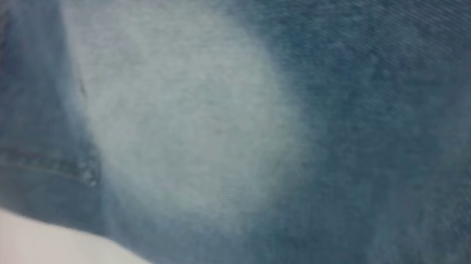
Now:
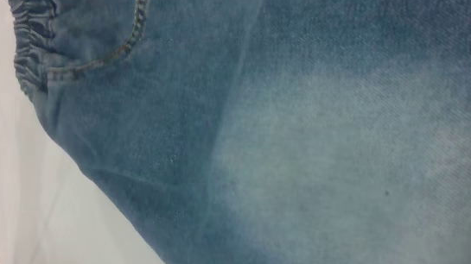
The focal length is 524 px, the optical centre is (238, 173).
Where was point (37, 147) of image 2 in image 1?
out of view
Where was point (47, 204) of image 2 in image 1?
out of view
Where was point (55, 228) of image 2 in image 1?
out of view
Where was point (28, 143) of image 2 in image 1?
out of view
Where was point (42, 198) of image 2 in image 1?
out of view
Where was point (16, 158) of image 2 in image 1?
out of view
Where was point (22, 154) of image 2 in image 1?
out of view
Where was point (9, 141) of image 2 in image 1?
out of view
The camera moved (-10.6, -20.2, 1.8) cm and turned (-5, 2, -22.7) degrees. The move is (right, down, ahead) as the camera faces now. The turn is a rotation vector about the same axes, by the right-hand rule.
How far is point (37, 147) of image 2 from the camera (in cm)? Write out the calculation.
Same point in image 1: out of view, so can't triangulate
Depth ≈ 54.0 cm
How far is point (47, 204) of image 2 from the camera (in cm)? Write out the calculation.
Same point in image 1: out of view, so can't triangulate
Depth ≈ 52.4 cm
